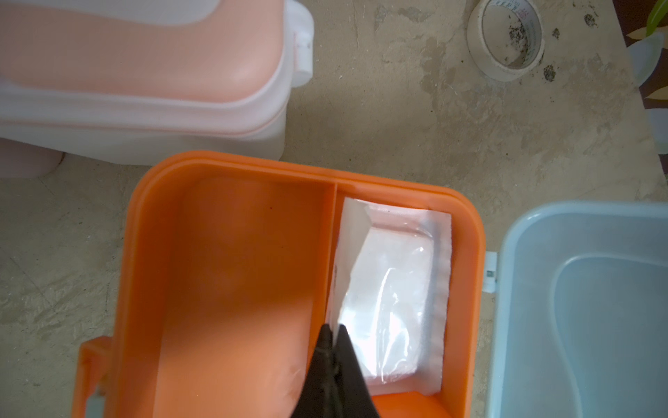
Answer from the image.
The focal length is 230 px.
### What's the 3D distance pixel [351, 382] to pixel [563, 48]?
The distance from pixel [351, 382] to pixel [563, 48] is 433 mm.

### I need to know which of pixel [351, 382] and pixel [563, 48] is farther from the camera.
Between pixel [351, 382] and pixel [563, 48], the object deeper in the scene is pixel [563, 48].

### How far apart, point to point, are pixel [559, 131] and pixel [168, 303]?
Measured point to point, pixel [559, 131] and pixel [168, 303] are 424 mm apart.

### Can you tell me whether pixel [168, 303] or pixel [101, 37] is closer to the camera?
The nearer to the camera, of pixel [168, 303] and pixel [101, 37], is pixel [101, 37].

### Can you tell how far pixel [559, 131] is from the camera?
From the look of it, pixel [559, 131] is 291 mm from the camera.

